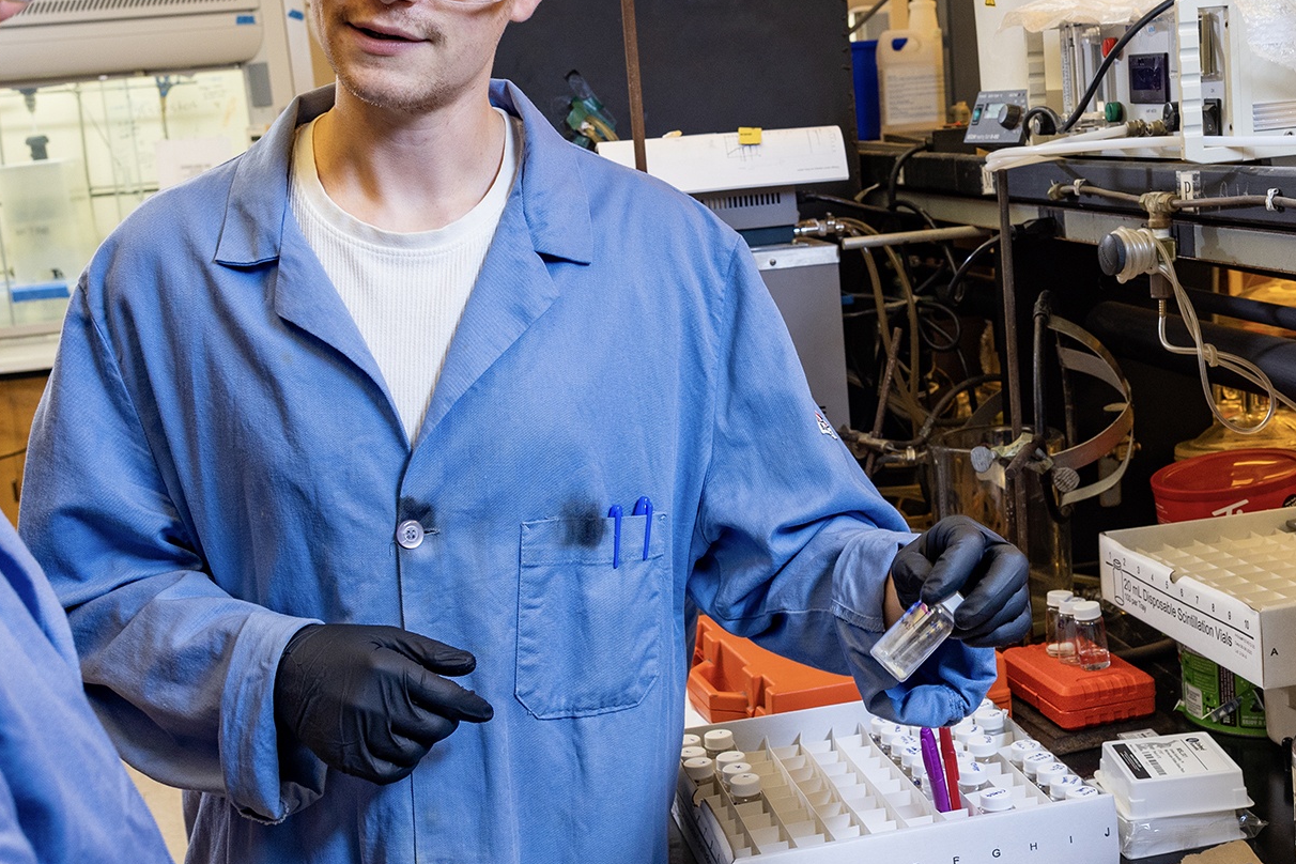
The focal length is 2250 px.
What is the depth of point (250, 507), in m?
1.503
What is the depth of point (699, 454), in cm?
159.5
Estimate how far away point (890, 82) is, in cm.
343.0
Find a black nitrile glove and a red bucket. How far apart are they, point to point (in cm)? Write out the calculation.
Black nitrile glove: at (370, 697), depth: about 134.8 cm
Red bucket: at (1232, 483), depth: about 213.3 cm
Difference in the image plane: about 68.6 cm
Depth difference = 213.3 - 134.8 = 78.5 cm
Total distance = sqrt(difference in the image plane^2 + depth difference^2) = sqrt(68.6^2 + 78.5^2) = 104.3 cm
